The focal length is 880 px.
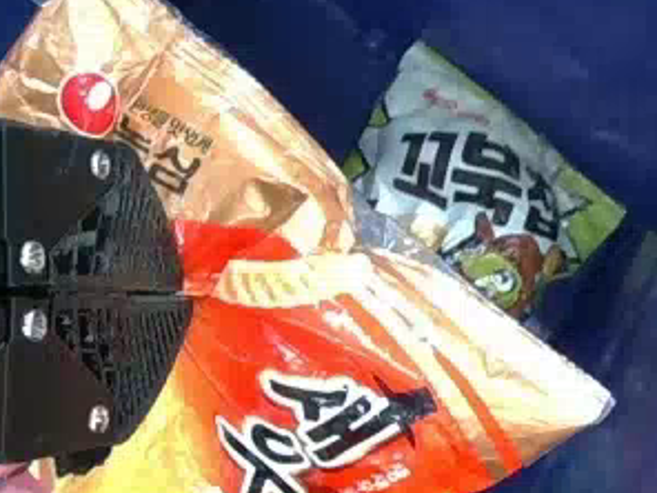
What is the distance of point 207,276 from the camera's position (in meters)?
0.123

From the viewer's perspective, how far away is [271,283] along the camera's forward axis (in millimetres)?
121

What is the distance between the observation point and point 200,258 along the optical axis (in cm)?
12.3

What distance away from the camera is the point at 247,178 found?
12.2 cm

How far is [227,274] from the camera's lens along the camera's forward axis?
0.401 ft

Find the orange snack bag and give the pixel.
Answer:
(258,469)
